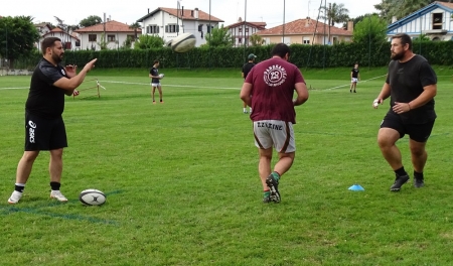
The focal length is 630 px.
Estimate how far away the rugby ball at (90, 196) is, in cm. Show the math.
Opposite edges: (78, 197), (106, 197)
Real size ≈ 33.3 cm
Size in the image = 106 − 78 = 28 px
Depth = focal length × real size / size in the image = 630 × 33.3 / 28 = 749.2 cm
